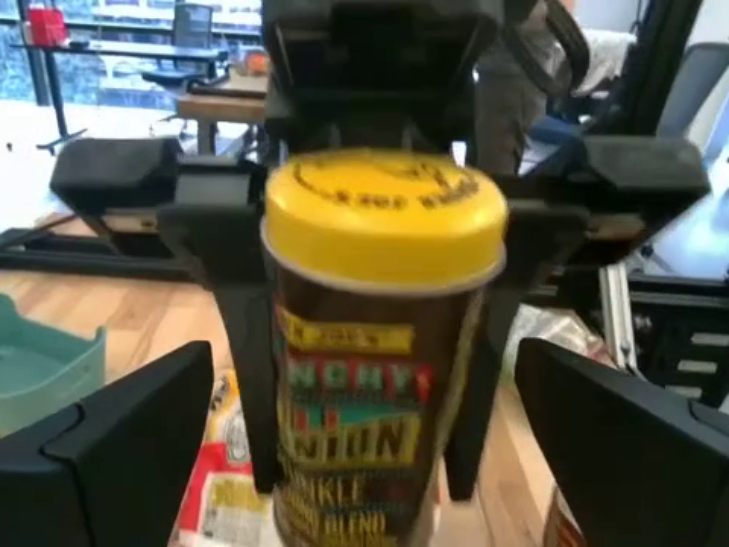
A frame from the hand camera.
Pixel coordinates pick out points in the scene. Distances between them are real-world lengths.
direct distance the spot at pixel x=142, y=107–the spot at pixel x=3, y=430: 4.556 m
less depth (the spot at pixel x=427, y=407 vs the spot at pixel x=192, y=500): The spot at pixel x=427, y=407
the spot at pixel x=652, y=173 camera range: 0.134 m
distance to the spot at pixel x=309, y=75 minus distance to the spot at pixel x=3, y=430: -0.211 m
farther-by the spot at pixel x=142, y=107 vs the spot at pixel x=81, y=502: 4.190 m
